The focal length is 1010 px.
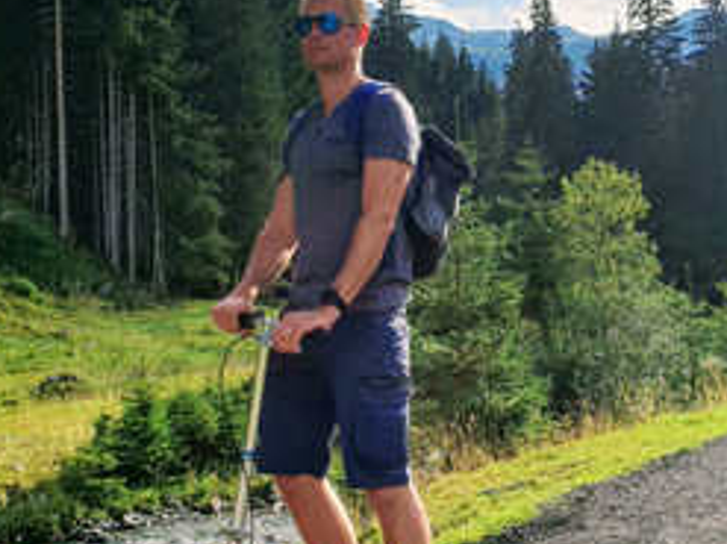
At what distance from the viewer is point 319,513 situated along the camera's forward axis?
4.32 metres

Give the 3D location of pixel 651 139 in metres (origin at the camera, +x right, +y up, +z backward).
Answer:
(21.82, 9.99, -76.14)

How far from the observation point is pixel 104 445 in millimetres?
16416

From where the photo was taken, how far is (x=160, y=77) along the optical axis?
41918 mm

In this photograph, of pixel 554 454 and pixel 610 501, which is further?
pixel 554 454

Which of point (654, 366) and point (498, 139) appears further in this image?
point (498, 139)

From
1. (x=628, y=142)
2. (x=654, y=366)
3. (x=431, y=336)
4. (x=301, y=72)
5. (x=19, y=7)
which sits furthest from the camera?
(x=628, y=142)

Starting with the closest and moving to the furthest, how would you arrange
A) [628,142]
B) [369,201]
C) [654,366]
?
[369,201]
[654,366]
[628,142]

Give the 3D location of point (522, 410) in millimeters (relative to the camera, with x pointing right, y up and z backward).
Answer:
(2477, -2154, -15614)

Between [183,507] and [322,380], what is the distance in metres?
12.4

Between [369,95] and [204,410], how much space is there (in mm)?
14442

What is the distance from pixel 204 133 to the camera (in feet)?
146

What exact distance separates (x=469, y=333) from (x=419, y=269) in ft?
36.9

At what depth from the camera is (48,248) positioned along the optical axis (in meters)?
37.1

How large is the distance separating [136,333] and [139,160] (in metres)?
14.2

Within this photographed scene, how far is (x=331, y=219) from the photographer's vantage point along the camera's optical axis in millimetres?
4228

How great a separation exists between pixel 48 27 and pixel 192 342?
50.7ft

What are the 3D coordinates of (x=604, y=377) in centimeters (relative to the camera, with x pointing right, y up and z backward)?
(464, -204, -1925)

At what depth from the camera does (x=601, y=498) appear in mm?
8539

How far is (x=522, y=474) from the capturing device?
35.0 feet

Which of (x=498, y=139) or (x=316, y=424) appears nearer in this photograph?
(x=316, y=424)

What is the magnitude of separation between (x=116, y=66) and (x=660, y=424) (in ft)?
106

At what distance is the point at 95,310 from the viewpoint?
3551cm
